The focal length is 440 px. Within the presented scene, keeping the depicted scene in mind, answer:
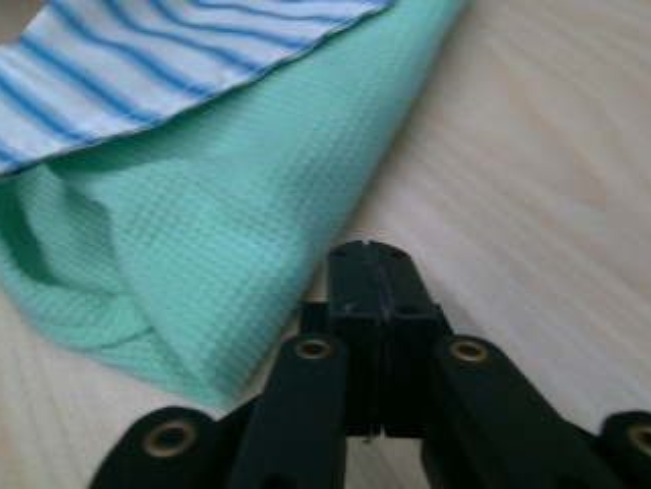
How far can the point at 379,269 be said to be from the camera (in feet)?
0.29

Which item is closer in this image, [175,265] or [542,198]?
[175,265]

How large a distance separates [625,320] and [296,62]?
11.1 cm

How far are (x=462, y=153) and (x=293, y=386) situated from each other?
100 mm

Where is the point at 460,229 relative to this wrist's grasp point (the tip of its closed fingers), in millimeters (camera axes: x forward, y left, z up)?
(13, -31, 13)

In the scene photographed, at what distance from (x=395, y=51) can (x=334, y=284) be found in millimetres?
82

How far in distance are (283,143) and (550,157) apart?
0.08 metres

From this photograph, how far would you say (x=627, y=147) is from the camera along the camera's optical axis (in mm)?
131

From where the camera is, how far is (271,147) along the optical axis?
102 mm

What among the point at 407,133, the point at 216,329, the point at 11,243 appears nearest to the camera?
the point at 216,329

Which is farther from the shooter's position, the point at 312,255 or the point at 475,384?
the point at 312,255

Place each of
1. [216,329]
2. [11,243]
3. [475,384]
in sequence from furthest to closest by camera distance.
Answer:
[11,243] → [216,329] → [475,384]

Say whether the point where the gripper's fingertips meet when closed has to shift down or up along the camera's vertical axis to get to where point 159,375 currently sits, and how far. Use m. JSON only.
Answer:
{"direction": "down", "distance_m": 0.020}

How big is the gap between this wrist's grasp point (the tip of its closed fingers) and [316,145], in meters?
0.04

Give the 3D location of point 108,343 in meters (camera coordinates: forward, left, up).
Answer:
(0.100, 0.050, -0.023)

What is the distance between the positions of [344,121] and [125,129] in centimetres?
6.9

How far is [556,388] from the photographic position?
0.11 m

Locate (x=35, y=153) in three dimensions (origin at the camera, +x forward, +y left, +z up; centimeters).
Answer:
(11.8, 7.9, 2.5)

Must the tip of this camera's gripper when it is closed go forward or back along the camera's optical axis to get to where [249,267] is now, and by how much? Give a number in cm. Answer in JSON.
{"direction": "back", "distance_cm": 1.9}

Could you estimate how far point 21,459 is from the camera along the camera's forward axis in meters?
0.11

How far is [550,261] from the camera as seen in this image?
119mm

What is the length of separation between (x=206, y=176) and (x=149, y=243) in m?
0.02

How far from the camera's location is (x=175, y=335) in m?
0.09

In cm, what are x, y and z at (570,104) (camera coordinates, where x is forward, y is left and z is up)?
(13.9, -7.7, 4.4)

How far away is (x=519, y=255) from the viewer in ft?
0.40

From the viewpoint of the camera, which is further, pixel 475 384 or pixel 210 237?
pixel 210 237

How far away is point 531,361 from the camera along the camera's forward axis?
11.0 cm
